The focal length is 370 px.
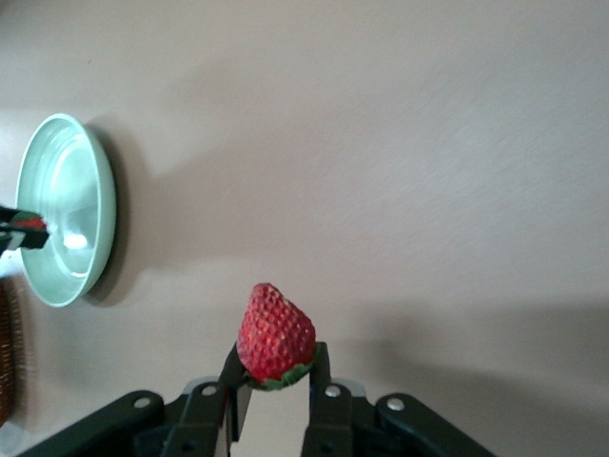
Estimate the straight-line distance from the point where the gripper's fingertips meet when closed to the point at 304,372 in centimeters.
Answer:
3.3

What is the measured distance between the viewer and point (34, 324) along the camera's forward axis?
482mm

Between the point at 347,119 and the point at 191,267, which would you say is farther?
the point at 191,267

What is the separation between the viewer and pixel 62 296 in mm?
389

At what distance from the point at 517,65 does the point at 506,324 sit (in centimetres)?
12.3

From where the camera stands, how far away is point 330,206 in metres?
0.230

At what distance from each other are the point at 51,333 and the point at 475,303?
49.3cm

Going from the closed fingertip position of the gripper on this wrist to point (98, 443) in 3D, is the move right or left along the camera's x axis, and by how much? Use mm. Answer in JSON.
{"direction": "left", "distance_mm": 43}

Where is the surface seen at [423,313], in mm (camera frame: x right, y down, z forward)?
(63, 45, 197)

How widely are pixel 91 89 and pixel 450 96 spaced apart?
0.387 meters

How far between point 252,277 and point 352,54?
16.2 cm

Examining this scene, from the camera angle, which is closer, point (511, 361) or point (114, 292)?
point (511, 361)

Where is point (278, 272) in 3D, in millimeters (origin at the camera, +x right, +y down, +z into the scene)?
(-20, 29, 253)

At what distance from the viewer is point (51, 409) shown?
1.478 feet

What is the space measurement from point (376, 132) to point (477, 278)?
0.097 m

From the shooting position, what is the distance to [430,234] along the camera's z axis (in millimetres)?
196

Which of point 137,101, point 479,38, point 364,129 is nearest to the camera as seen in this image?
point 479,38

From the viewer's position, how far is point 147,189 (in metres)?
0.340

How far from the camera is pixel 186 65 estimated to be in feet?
1.024

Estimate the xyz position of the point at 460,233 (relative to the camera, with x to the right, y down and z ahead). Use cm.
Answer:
(7.8, 0.2, 18.7)

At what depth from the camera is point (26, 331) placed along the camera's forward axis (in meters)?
0.498

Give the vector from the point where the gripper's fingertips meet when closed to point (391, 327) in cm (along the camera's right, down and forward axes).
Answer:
(5.8, -0.5, 4.3)

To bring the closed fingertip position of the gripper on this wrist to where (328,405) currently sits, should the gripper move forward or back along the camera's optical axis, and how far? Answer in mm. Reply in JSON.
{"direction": "back", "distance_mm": 53}

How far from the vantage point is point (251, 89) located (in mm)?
269

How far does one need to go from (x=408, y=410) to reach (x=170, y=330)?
0.857 feet

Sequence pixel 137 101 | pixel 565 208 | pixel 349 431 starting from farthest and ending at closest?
pixel 137 101 > pixel 565 208 > pixel 349 431

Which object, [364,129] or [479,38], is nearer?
[479,38]
